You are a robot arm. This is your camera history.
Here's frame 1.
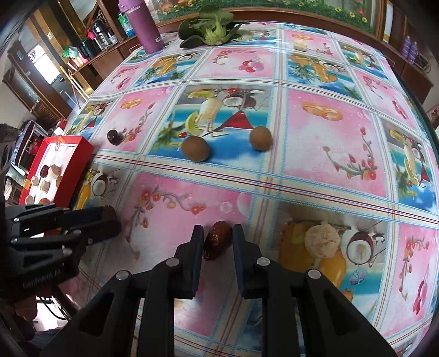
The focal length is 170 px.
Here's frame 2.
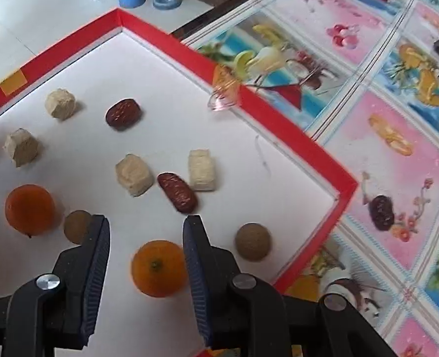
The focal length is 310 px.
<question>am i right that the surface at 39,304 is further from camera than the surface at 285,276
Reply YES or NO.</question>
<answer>NO.</answer>
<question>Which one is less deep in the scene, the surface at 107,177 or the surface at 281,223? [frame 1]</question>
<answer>I'd say the surface at 281,223.</answer>
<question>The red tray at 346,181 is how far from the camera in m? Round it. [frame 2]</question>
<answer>Roughly 0.19 m.</answer>
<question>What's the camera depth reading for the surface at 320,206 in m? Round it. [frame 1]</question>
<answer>Estimated at 0.12 m.</answer>
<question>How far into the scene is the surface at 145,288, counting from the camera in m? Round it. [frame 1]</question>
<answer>I'd say 0.06 m.</answer>
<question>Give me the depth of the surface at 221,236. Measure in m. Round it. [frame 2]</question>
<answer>The camera is 0.19 m from the surface at 221,236.</answer>
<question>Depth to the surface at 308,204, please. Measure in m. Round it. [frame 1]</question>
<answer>The camera is 0.13 m from the surface at 308,204.</answer>
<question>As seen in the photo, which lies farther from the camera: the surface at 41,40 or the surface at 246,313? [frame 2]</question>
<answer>The surface at 41,40 is more distant.</answer>
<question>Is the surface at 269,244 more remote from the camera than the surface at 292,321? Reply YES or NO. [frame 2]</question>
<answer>YES.</answer>
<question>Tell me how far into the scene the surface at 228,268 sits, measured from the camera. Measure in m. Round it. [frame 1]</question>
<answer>About 0.12 m from the camera.</answer>
